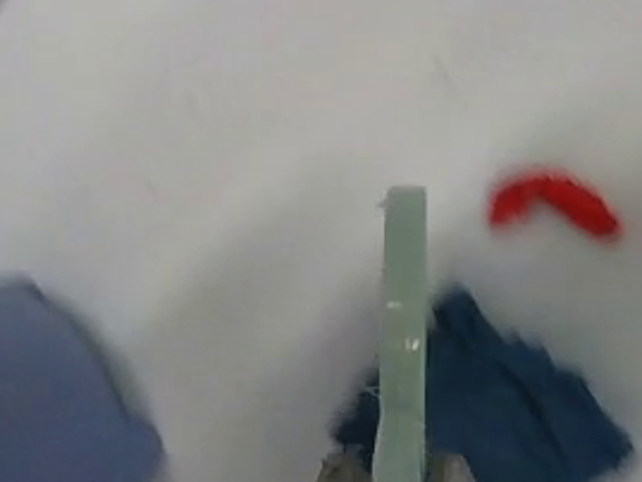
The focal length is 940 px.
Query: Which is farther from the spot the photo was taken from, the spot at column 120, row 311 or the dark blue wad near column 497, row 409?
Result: spot at column 120, row 311
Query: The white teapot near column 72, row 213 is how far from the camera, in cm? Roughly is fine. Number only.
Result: can't see any white teapot
